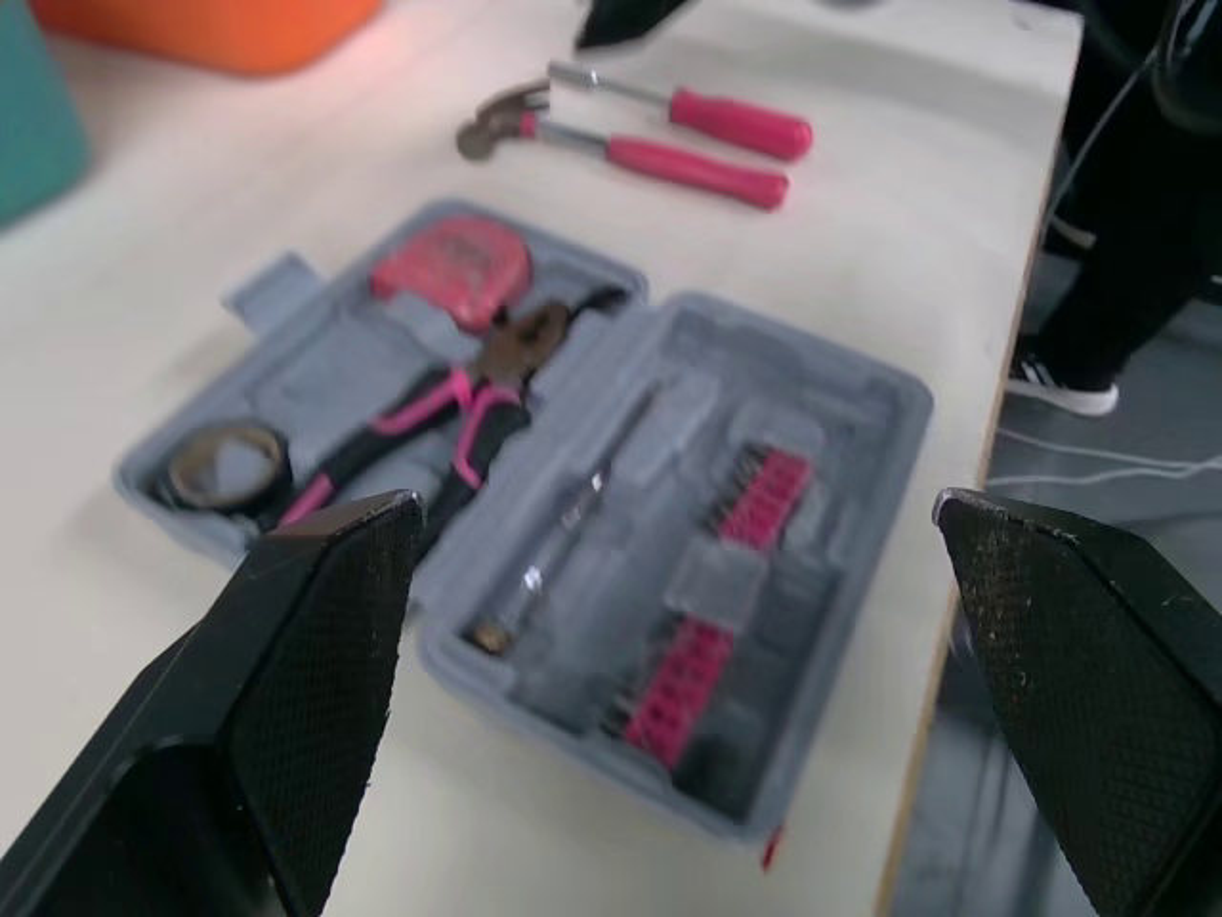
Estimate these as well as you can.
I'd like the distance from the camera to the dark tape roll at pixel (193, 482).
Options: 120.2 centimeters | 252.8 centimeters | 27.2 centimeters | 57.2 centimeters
27.2 centimeters
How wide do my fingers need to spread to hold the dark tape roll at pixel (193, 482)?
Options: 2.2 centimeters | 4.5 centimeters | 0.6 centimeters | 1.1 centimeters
4.5 centimeters
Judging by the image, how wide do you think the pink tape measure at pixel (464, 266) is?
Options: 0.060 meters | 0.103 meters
0.060 meters
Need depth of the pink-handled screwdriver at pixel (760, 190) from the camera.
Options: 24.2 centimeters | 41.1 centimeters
41.1 centimeters
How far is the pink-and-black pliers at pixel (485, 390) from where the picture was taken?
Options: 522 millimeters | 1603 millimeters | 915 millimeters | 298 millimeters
298 millimeters
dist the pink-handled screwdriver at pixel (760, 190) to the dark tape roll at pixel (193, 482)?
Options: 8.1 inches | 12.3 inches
12.3 inches
